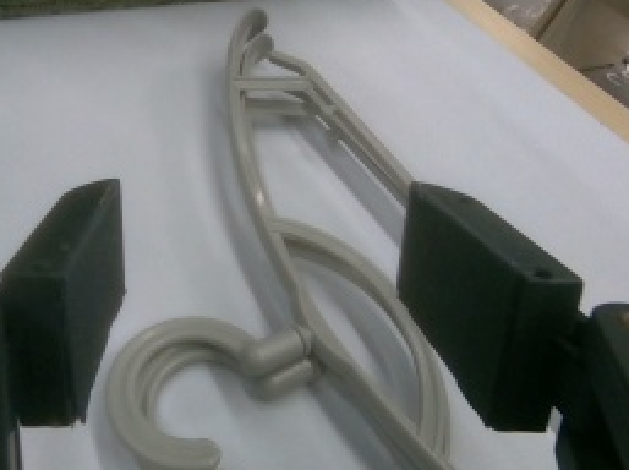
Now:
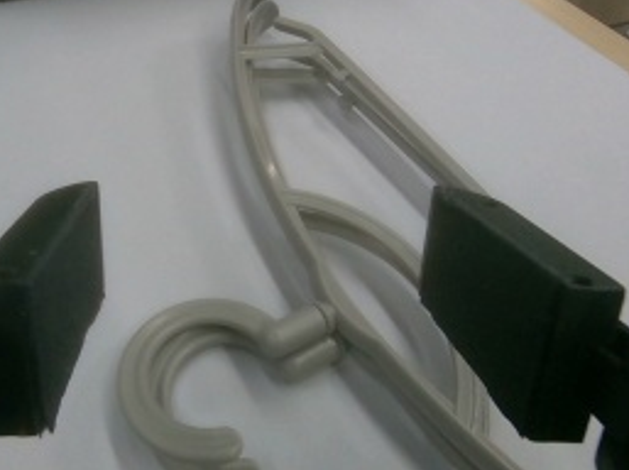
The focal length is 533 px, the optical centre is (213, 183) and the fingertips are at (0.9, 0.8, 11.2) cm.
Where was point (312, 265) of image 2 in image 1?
[292, 290]
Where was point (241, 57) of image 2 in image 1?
[235, 87]
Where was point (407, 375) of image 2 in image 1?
[376, 398]
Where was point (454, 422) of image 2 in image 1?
[417, 443]
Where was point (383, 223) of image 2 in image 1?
[361, 254]
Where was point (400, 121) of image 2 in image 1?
[381, 156]
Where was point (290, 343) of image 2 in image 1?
[269, 363]
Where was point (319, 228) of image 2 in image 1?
[301, 255]
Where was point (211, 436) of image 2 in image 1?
[192, 447]
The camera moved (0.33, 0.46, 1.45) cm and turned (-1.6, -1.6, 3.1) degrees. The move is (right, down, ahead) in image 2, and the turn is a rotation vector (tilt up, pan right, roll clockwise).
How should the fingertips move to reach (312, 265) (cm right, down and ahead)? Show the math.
In image 1: (292, 290)
Lens distortion: small
Corrected for the turn = (292, 290) rotated by (1.6, 1.6, -3.1) degrees = (312, 270)
Parallax in y = 270 - 265 = 5 px, too small to triangulate
Estimated depth ~ 22.2 cm
Right of the camera = (x - centre x) * depth / focal length = (312 - 213) * 22.2 / 533 = 4.1 cm
Down from the camera = (y - centre y) * depth / focal length = (265 - 183) * 22.2 / 533 = 3.4 cm
From the fingertips = (right, down, depth) - fingertips = (4.1, 3.4, 22.2) - (0.9, 0.8, 11.2) = (3.2, 2.6, 11.0) cm
Between the fingers? no
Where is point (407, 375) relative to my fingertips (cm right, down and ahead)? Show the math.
In image 1: (376, 398)
Lens distortion: small
Corrected for the turn = (376, 398) rotated by (1.6, 1.6, -3.1) degrees = (402, 373)
Parallax in x = 402 - 407 = -5 px, too small to triangulate
Estimated depth ~ 19.3 cm
Right of the camera = (x - centre x) * depth / focal length = (407 - 213) * 19.3 / 533 = 7.0 cm
Down from the camera = (y - centre y) * depth / focal length = (375 - 183) * 19.3 / 533 = 7.0 cm
From the fingertips = (right, down, depth) - fingertips = (7.0, 7.0, 19.3) - (0.9, 0.8, 11.2) = (6.1, 6.2, 8.1) cm
Between the fingers? no
